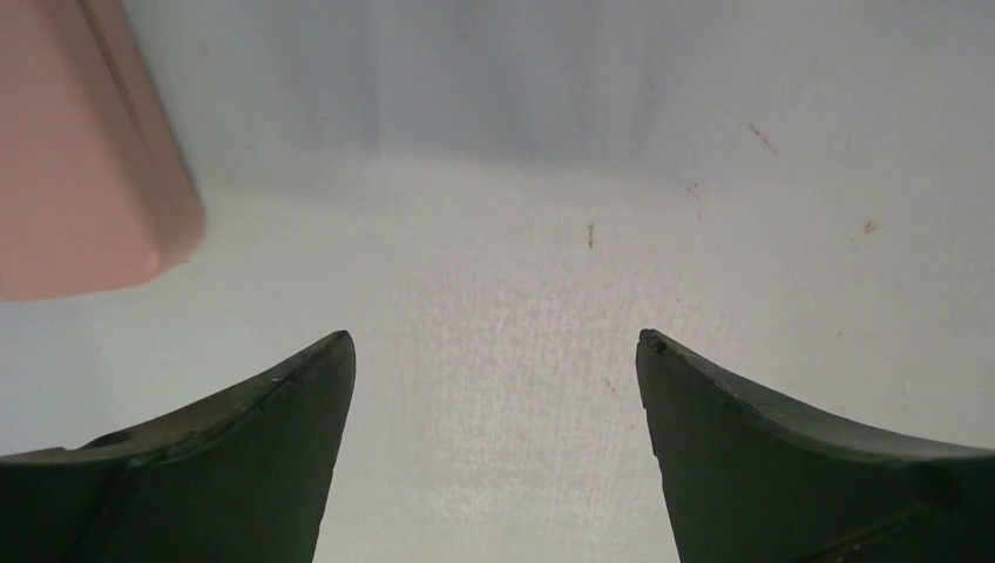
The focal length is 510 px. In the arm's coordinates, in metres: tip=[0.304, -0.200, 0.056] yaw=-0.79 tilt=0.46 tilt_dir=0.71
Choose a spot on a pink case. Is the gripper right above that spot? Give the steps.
Pink case: at (101, 211)
Going straight down, the gripper lands at: (491, 277)
Offset right in the picture ≈ -0.118 m
Offset up in the picture ≈ 0.036 m
Picture right, in the arm's axes = (cos(yaw), sin(yaw)) = (cos(-0.79), sin(-0.79)) = (0.704, -0.710)
Picture up, in the arm's axes = (-sin(yaw), cos(yaw)) = (0.710, 0.704)
Move = offset right × picture right + offset up × picture up = -0.118 × (0.704, -0.710) + 0.036 × (0.710, 0.704) = (-0.058, 0.109) m
Goal = tip + move = (0.304, -0.200) + (-0.058, 0.109) = (0.246, -0.091) m
Length of the move = √((-0.058)² + 0.109²) = 0.123 m
Lined up (within 0.02 m)? 0.123 ≥ 0.02, so no
